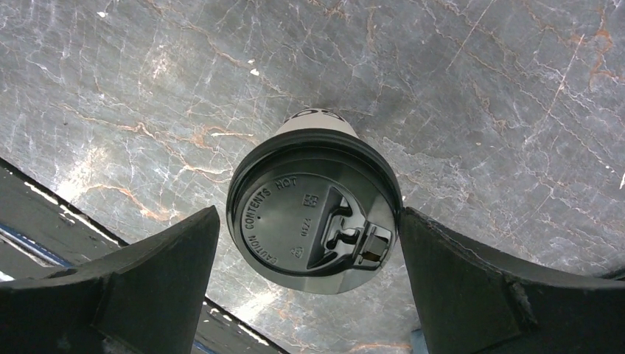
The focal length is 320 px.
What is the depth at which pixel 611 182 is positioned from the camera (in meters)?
0.27

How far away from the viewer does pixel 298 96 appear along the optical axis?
0.24m

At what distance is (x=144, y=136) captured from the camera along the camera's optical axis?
0.851 ft

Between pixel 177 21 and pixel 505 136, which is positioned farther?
pixel 505 136

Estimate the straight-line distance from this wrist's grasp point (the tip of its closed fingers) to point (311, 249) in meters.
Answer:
0.02

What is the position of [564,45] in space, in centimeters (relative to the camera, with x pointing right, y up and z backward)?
(18.1, 9.5, -22.5)

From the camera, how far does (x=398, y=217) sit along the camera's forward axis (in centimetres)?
15.0

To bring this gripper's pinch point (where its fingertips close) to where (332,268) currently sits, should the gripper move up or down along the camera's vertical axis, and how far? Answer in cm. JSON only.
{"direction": "down", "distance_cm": 2.8}

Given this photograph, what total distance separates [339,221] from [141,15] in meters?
0.20

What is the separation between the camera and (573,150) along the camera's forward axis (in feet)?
0.85

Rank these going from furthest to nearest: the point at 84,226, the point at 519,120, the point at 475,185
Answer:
the point at 84,226, the point at 475,185, the point at 519,120

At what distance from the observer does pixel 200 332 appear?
365 mm

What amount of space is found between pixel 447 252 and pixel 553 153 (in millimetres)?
234

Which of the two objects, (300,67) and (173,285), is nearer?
(173,285)

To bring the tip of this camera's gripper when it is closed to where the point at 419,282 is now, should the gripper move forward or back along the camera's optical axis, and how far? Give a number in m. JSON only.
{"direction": "back", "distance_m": 0.029}

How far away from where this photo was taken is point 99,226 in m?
0.30

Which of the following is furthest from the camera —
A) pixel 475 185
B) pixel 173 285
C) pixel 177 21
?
pixel 475 185

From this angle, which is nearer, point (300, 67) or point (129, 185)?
point (300, 67)

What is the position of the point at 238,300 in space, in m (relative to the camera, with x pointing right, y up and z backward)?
(-0.078, -0.131, -0.340)

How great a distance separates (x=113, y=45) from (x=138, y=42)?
0.02m

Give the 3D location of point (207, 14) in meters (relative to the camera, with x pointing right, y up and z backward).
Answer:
(-0.072, 0.113, -0.219)

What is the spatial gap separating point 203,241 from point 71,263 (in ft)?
0.93

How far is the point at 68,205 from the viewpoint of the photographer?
29.0 cm

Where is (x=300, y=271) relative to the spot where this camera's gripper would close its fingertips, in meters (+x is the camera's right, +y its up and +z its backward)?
(-0.004, -0.031, -0.011)

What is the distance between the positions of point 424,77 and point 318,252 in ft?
0.52

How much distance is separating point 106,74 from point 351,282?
0.23 meters

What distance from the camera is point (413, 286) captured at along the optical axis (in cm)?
12.8
